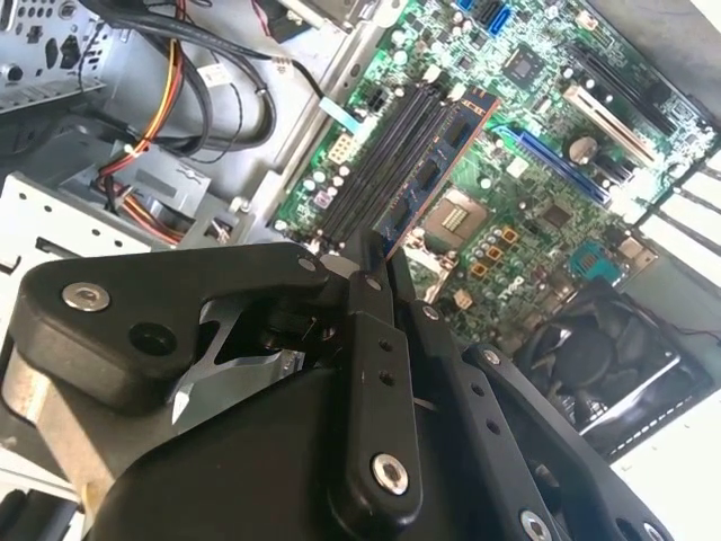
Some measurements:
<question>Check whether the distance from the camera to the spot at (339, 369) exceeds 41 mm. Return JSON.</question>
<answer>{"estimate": true}</answer>
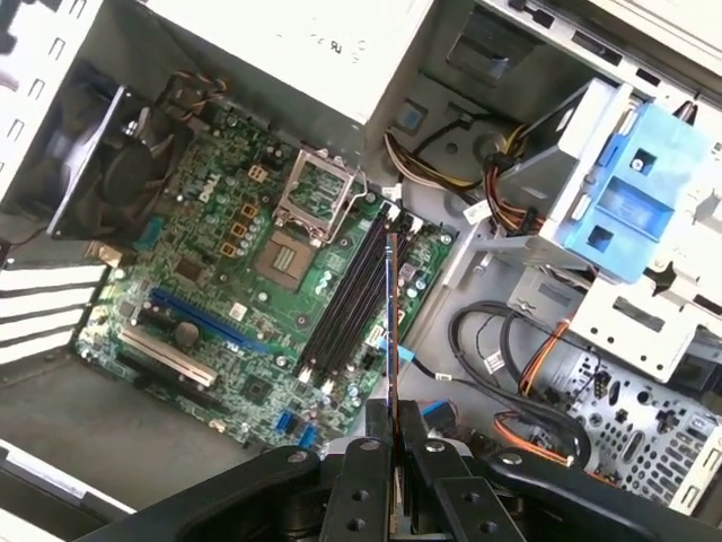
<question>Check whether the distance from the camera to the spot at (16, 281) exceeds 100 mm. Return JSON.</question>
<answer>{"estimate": true}</answer>
